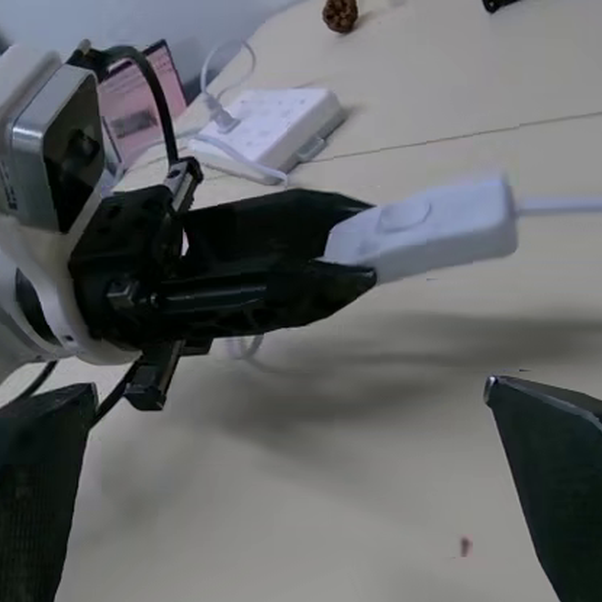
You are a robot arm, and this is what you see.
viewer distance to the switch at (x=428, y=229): 16.4 cm
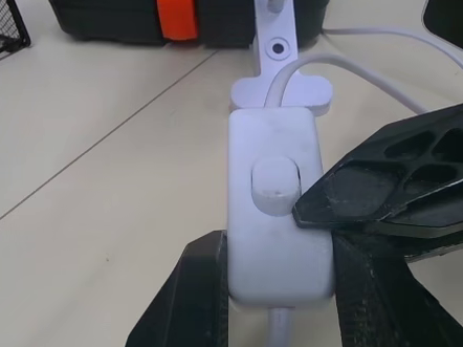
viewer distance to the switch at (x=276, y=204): 8.9 cm
